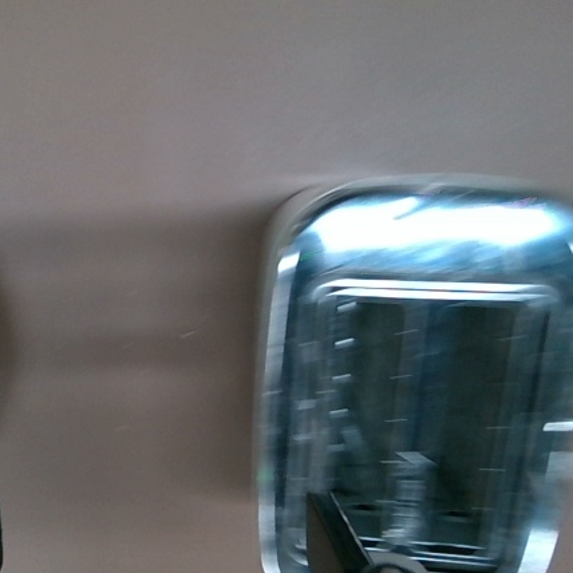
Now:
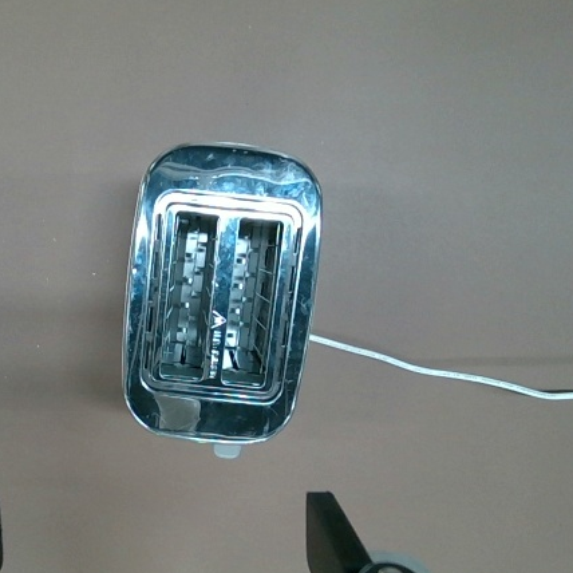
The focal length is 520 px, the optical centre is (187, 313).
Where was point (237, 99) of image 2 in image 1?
[378, 79]
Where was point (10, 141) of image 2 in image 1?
[61, 169]
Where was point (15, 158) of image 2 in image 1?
[70, 191]
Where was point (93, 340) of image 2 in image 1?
[189, 420]
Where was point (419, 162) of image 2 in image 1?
out of view
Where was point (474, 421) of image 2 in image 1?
out of view
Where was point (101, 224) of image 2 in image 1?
[191, 271]
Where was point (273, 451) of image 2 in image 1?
hidden
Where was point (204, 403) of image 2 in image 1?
out of view
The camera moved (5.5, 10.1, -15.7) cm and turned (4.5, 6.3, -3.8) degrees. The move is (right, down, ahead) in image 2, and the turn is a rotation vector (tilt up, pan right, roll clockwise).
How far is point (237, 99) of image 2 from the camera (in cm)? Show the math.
Same point in image 1: (378, 79)
Lens distortion: small
With the camera's turn undone = (378, 79) rotated by (-4.5, -6.3, 3.8) degrees = (323, 144)
Parallax in x = 323 - 237 = 86 px
Pixels from centre = 323 - 187 = 136 px
Depth = (focal length * move right - pixels from centre * move ahead) / parallax = (520 * 5.5 - 136 * (-15.7)) / 86 = (2860 - (-2135.2)) / 86 = 4995.2 / 86 = 58.1 cm
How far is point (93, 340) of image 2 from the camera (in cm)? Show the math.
Same point in image 1: (189, 420)
Lens distortion: small
With the camera's turn undone = (189, 420) rotated by (-4.5, -6.3, 3.8) degrees = (122, 462)
Parallax in y = 462 - 340 = 122 px
Pixels from centre = 462 - 313 = 149 px
Depth = (focal length * move down - pixels from centre * move ahead) / parallax = (520 * 10.1 - 149 * (-15.7)) / 122 = (5252 - (-2339.3)) / 122 = 7591.3 / 122 = 62.2 cm
